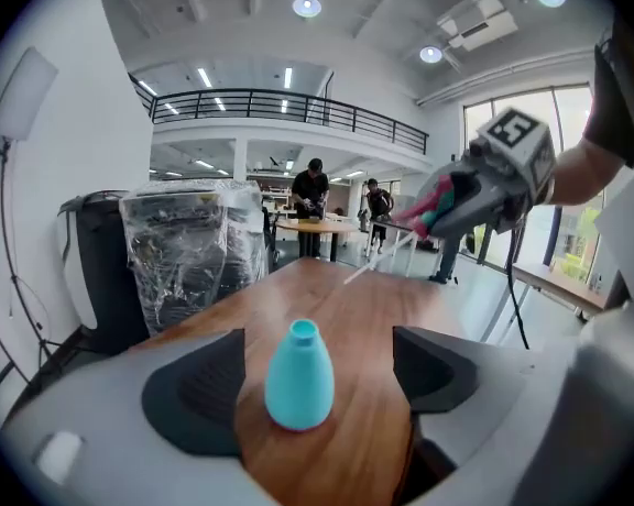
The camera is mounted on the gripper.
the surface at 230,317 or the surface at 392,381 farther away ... the surface at 230,317
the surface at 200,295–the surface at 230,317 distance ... 21.1cm
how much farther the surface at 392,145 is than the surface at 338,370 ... 335.2cm
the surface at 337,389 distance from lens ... 20.1cm
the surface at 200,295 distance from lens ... 45.2cm
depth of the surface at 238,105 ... 287.4cm
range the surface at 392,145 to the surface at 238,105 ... 389.7cm
